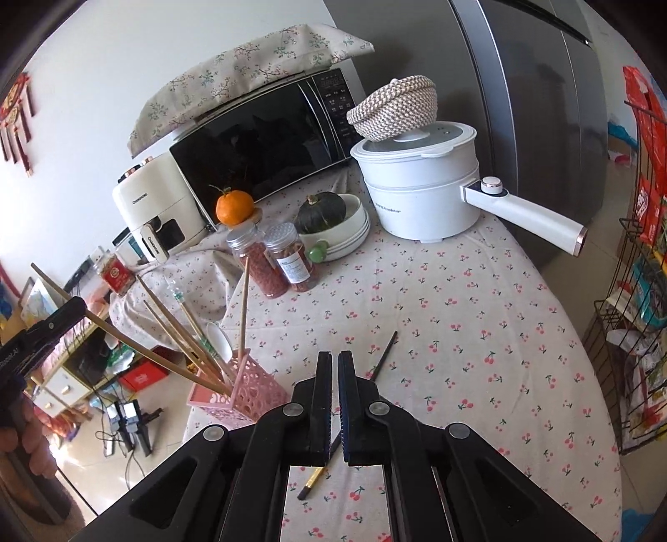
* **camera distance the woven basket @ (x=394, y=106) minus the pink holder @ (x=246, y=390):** 5.6 cm
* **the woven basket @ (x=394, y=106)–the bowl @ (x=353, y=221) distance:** 21.9 cm
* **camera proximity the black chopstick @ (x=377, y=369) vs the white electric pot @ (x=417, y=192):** the black chopstick
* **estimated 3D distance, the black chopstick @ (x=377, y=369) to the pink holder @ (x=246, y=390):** 16.2 cm
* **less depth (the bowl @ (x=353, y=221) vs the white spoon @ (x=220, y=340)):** the white spoon
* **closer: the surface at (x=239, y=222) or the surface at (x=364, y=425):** the surface at (x=364, y=425)
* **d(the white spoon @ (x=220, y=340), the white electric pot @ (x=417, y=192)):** 34.8 cm
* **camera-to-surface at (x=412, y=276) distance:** 40.4 cm
